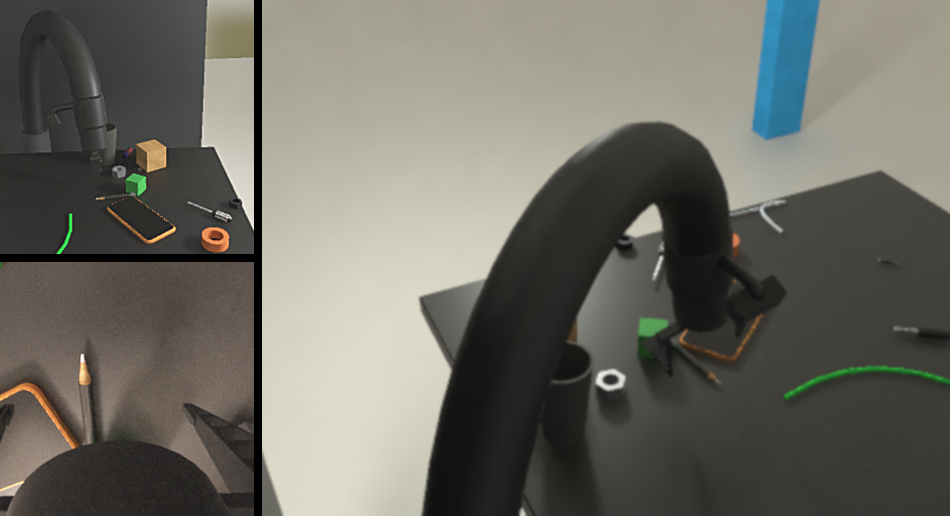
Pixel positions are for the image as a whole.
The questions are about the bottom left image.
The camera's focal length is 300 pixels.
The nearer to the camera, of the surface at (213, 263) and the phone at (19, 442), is the surface at (213, 263).
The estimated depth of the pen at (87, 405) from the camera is 0.21 m.
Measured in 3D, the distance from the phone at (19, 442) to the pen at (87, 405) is 0.07 m.
